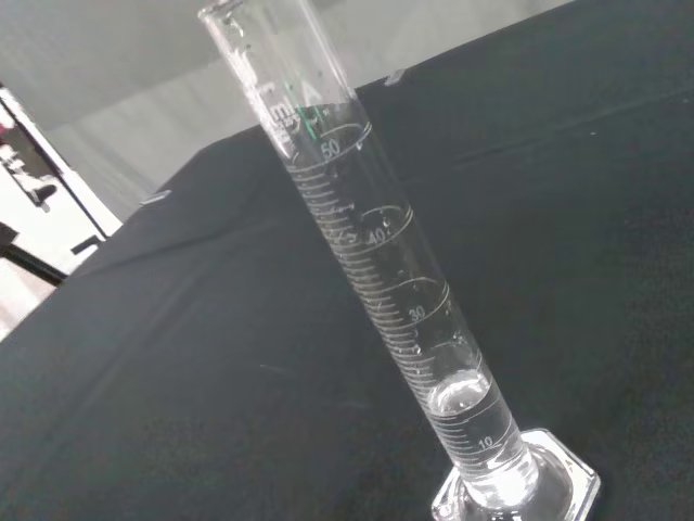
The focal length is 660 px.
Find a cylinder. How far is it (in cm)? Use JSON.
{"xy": [273, 42], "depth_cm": 16.0}
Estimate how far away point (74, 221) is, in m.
2.563
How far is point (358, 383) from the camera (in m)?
0.352
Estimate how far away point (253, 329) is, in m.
0.456
